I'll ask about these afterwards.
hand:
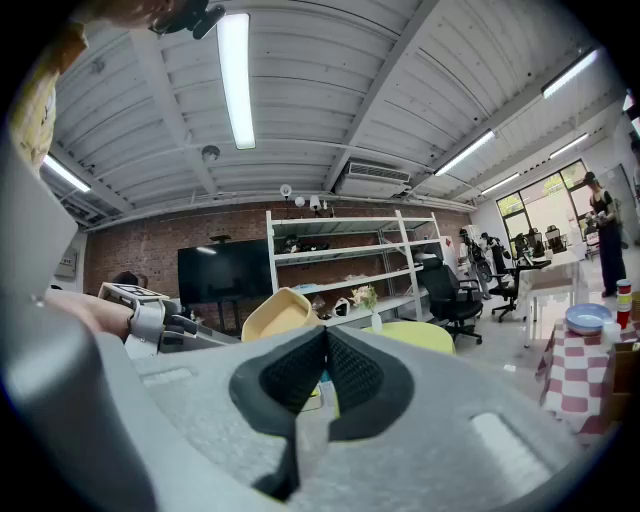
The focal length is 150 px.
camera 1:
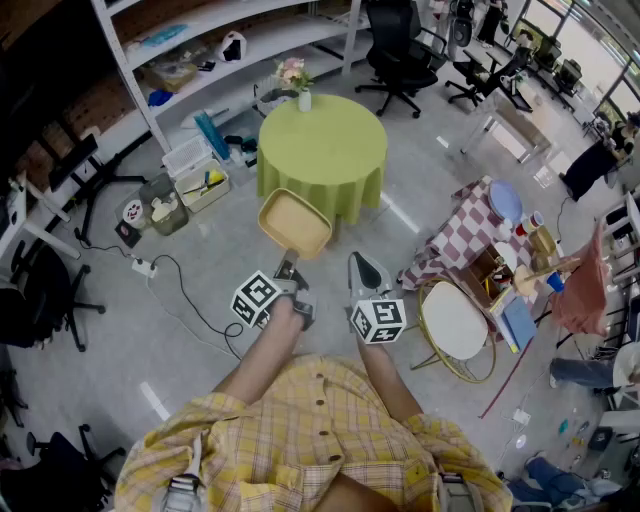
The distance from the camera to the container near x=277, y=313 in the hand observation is 1.0 feet.
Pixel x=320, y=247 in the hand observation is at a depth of 6.6 feet.
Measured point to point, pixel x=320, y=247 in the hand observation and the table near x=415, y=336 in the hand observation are 5.0 feet apart.
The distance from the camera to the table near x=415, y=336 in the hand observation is 2.4 feet.
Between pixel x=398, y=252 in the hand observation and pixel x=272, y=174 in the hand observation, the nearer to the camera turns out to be pixel x=272, y=174 in the hand observation.
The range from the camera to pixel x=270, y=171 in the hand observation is 7.9 feet.
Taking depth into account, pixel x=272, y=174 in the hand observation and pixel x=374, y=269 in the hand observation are 8.7 feet apart.
